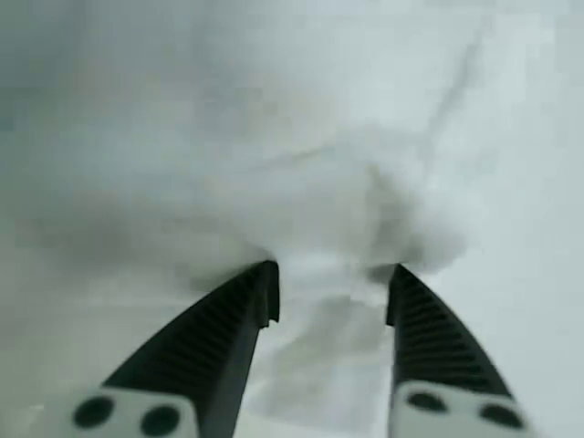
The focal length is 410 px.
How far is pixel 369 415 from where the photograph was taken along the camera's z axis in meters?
0.171

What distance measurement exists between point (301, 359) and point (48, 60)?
5.15 inches

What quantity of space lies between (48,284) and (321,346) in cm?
10.2

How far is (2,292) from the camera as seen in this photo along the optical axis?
0.496ft

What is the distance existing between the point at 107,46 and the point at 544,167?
13.4 cm

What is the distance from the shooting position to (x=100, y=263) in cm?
14.5

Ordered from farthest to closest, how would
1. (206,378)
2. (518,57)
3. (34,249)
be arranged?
(34,249) > (518,57) > (206,378)

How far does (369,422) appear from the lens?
173 millimetres

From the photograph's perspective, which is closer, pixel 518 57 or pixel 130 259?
pixel 518 57

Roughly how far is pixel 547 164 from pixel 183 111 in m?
0.112

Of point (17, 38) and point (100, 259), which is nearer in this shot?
point (17, 38)

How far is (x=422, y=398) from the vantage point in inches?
3.00

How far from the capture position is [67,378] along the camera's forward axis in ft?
0.552

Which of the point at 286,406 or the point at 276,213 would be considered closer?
the point at 276,213

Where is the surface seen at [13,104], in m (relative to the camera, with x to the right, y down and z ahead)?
(-0.087, -0.035, 0.124)

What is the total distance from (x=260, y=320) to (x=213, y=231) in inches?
1.41

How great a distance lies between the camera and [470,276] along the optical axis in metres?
0.142

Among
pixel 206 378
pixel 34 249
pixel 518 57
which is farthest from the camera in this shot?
pixel 34 249

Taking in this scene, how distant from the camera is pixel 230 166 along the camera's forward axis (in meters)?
0.129

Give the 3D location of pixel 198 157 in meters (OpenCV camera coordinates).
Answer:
(-0.032, -0.019, 0.129)

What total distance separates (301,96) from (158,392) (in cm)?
8.5

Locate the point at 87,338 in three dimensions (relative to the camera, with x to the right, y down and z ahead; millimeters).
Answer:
(-83, 46, 159)

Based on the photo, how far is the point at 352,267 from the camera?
14.3 centimetres
